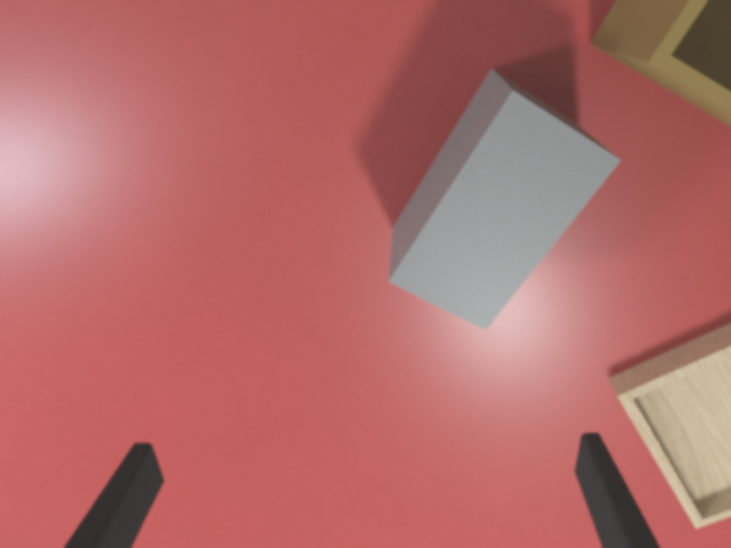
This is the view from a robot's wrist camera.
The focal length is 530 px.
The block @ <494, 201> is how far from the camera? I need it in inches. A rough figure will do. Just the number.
8
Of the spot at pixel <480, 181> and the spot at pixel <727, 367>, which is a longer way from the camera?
spot at pixel <727, 367>
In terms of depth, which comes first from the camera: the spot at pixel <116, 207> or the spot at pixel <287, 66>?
spot at pixel <287, 66>
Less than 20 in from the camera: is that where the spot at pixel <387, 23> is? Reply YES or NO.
YES
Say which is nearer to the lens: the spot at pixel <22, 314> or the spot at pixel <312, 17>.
spot at pixel <312, 17>
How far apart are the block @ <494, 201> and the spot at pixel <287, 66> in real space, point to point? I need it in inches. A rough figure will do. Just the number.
4
